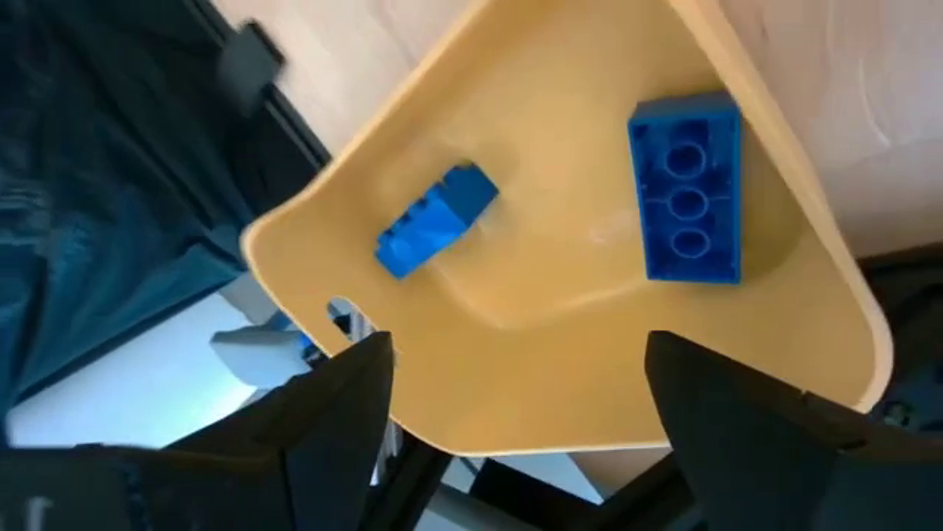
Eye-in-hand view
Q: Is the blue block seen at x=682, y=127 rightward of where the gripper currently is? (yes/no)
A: yes
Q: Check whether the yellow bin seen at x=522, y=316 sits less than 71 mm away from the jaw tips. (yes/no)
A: no
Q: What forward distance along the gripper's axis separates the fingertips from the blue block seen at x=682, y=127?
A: 2.2 in
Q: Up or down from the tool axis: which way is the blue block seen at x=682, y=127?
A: up
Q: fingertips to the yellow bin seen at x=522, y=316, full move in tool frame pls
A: right by 0.6 in, down by 2.3 in and forward by 5.4 in
